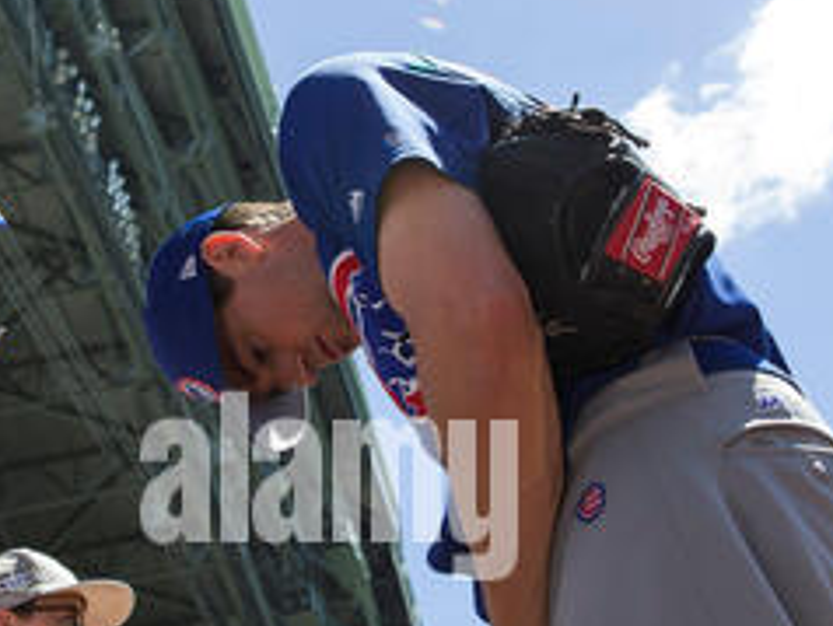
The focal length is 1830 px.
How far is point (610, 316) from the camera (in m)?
1.567
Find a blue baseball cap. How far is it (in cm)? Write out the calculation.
Position in the image: (197, 333)
Opposite edges: (159, 250), (278, 449)
Span in the image = sqrt((278 - 159)^2 + (449 - 250)^2) = 232 px
Real span: about 25.2 cm
Depth = focal length * real span / span in the image = 1830 * 25.2 / 232 = 198.8 cm
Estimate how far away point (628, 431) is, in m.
1.550
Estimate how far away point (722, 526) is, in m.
1.436
